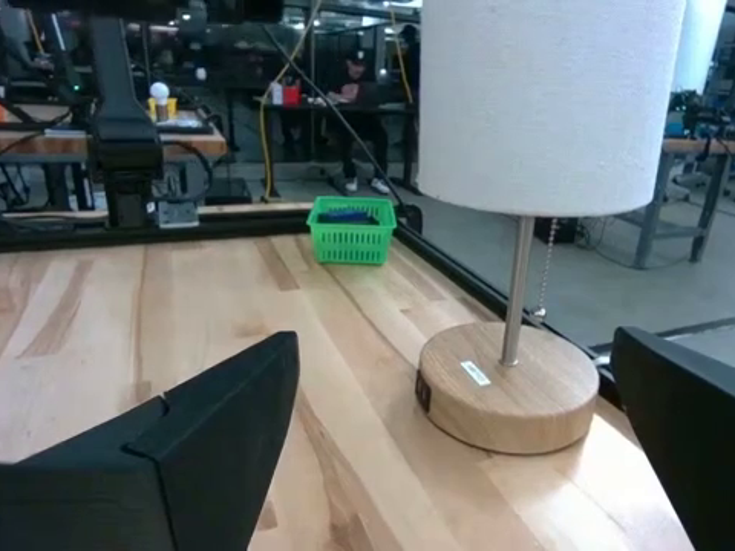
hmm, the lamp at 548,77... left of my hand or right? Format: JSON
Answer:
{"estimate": "right"}
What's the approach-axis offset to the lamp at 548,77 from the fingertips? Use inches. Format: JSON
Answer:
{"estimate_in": 6.9}
